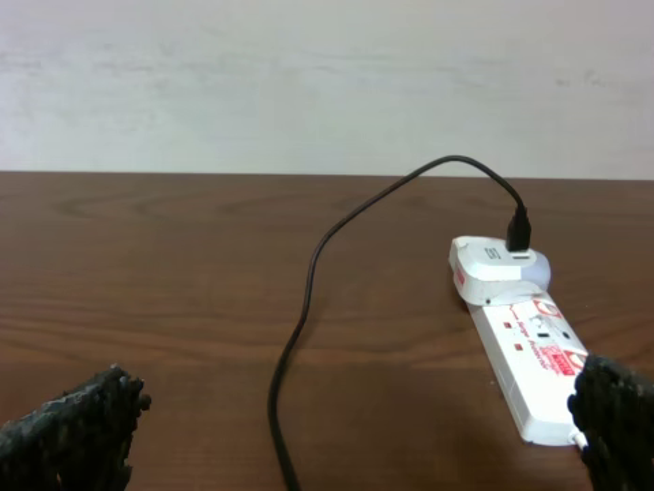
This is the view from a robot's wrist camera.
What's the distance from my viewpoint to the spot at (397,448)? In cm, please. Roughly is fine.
Its depth is about 26 cm.
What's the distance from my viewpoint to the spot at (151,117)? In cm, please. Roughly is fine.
Its depth is about 58 cm.
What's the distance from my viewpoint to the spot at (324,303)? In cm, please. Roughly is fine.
Its depth is about 38 cm.
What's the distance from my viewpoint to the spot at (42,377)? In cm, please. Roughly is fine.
Its depth is about 31 cm.
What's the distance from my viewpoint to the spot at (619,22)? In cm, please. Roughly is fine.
Its depth is about 51 cm.
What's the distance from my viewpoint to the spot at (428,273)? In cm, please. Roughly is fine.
Its depth is about 41 cm.
